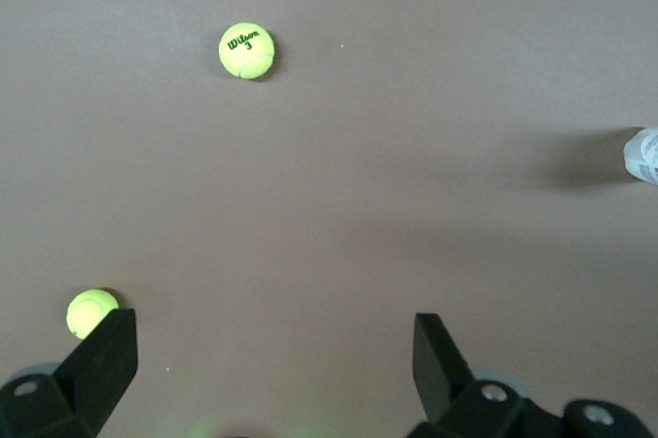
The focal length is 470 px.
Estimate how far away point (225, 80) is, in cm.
63.8
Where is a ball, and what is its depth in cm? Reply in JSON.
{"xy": [246, 49], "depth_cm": 57.3}
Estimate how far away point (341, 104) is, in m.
0.638
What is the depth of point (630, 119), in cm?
63.3
